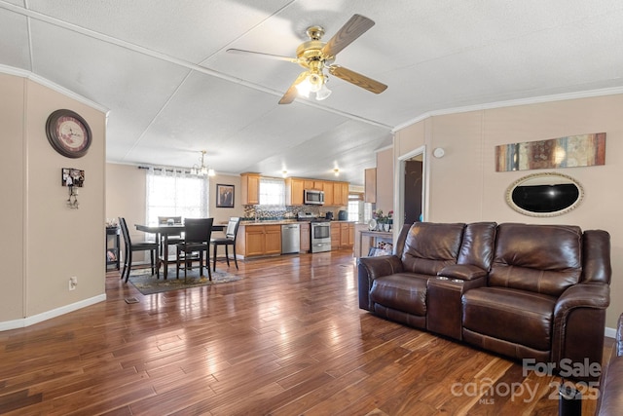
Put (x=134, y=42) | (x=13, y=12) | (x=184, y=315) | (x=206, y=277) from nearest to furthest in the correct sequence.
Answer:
(x=13, y=12), (x=134, y=42), (x=184, y=315), (x=206, y=277)

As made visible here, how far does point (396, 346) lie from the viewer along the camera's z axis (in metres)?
2.52

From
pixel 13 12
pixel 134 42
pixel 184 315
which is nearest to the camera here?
pixel 13 12

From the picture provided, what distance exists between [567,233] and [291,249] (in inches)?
228

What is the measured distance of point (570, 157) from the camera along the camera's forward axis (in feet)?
10.0

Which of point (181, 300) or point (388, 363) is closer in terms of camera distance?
point (388, 363)

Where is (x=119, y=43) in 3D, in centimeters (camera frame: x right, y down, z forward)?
(-161, -138, 252)

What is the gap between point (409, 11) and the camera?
2.10 metres

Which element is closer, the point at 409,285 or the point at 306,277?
the point at 409,285

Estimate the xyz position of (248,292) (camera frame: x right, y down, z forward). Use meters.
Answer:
(-0.86, 1.17, 4.13)

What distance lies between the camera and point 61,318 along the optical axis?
10.1 feet

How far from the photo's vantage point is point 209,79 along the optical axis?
3305 millimetres

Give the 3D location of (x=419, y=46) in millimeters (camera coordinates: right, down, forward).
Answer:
(900, -1352, 2514)

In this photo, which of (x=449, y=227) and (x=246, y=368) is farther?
(x=449, y=227)

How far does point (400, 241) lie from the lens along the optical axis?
3.75m

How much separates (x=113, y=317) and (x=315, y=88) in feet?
10.1

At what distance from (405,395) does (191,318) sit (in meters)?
2.26

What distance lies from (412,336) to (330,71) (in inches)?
93.0

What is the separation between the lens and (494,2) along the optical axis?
1969 mm

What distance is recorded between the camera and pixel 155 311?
3361 millimetres

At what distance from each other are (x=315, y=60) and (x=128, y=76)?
6.97ft

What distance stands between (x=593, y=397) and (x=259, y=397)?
2.04 meters

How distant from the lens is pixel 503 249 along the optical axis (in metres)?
2.91
